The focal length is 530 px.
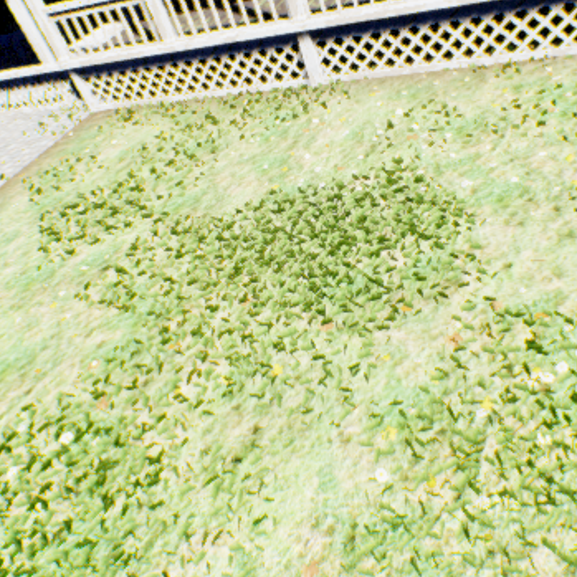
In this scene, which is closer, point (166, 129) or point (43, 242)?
point (43, 242)

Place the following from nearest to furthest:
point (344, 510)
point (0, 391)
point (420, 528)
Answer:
point (420, 528), point (344, 510), point (0, 391)

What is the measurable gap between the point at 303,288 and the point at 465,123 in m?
3.24

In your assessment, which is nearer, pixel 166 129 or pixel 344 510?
pixel 344 510

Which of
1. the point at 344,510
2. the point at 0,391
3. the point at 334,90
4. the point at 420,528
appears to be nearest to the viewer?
the point at 420,528

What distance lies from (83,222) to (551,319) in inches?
232

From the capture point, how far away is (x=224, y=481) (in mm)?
3987

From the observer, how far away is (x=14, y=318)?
6.22 metres

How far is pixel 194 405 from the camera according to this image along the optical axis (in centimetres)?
447

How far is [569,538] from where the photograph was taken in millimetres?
3060

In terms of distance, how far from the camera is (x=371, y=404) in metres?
4.03

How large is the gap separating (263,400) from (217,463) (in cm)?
56

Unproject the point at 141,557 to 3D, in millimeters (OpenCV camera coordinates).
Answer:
(-934, 1705, 3802)

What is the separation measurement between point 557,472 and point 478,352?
0.99 m

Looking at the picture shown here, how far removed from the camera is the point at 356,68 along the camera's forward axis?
28.1 feet

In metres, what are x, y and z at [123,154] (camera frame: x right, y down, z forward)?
(-2.71, -2.27, 8.72)

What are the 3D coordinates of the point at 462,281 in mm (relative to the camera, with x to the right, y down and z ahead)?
(1532, -83, 4573)

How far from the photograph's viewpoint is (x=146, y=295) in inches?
228

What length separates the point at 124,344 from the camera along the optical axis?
528 cm

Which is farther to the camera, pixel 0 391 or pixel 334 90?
pixel 334 90

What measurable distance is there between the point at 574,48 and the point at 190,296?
6191 millimetres

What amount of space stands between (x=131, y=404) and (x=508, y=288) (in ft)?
10.9

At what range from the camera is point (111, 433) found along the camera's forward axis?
4.61 m
